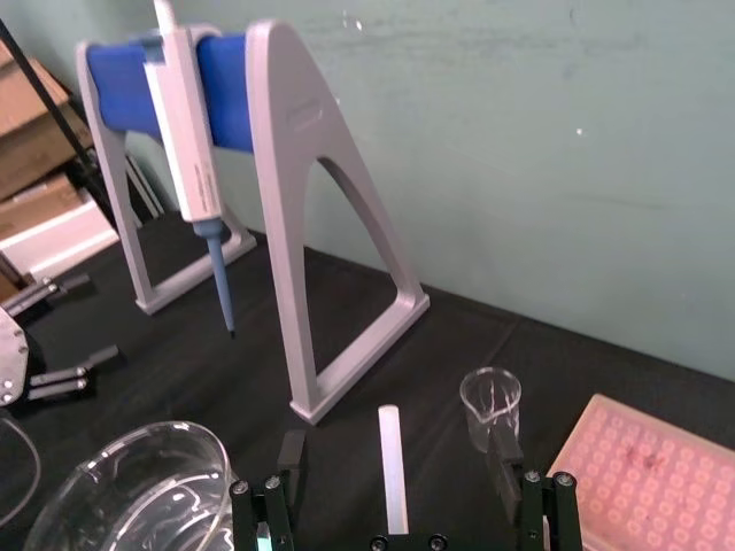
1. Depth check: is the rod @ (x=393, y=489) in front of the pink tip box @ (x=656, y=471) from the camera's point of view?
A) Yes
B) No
A
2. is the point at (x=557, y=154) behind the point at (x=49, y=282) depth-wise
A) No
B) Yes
B
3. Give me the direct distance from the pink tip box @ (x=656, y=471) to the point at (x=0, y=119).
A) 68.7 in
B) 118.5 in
A
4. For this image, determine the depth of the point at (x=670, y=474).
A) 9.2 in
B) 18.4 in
A
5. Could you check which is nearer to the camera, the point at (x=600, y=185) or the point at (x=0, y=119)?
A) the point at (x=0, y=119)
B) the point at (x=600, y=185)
B
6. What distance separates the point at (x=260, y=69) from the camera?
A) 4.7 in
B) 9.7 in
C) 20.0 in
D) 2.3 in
B
